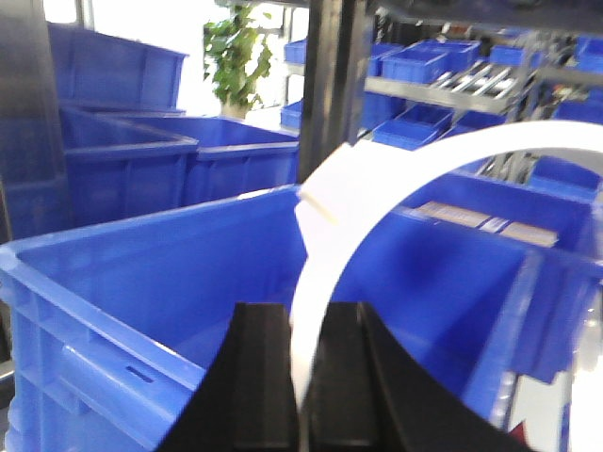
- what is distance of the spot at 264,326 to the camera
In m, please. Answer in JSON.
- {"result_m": 0.105}
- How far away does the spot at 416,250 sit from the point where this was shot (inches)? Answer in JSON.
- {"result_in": 23.5}
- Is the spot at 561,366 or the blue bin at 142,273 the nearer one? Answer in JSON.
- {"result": "blue bin at 142,273"}
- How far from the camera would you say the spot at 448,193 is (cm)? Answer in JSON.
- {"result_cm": 98.3}
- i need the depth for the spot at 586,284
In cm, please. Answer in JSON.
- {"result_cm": 53.1}
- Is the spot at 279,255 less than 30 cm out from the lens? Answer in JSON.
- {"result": false}
